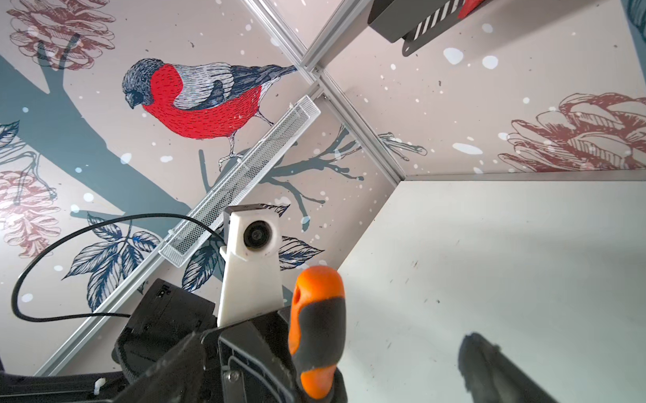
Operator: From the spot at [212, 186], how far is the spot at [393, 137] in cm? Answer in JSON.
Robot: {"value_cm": 49.3}
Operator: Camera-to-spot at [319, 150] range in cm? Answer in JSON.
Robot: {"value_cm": 75.8}
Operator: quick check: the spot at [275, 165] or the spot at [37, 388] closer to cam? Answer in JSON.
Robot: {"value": "spot at [37, 388]"}
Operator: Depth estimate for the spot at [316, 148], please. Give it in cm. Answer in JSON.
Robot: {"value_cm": 75.4}
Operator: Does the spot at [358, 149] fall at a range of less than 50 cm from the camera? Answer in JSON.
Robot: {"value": false}
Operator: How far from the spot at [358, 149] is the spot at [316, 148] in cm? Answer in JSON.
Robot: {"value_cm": 13.6}
